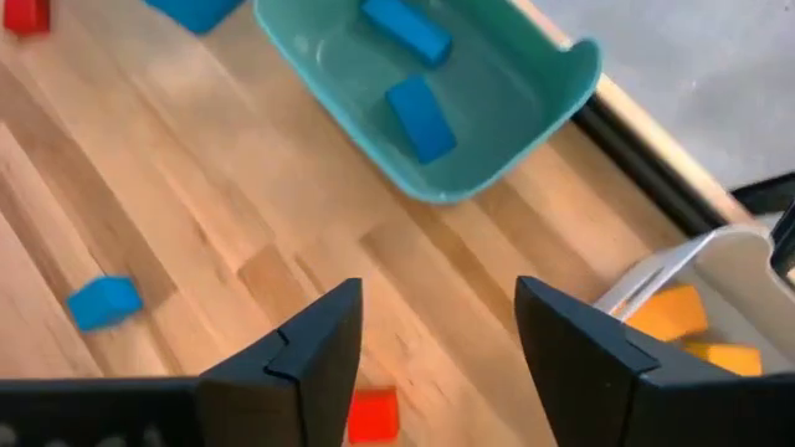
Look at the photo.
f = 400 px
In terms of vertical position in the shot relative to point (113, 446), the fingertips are further up.
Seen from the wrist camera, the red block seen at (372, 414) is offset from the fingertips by 0.032 m left.
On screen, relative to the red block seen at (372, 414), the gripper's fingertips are higher.
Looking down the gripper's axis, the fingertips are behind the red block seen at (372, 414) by 0.109 m.
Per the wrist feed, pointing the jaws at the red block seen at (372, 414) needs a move down.
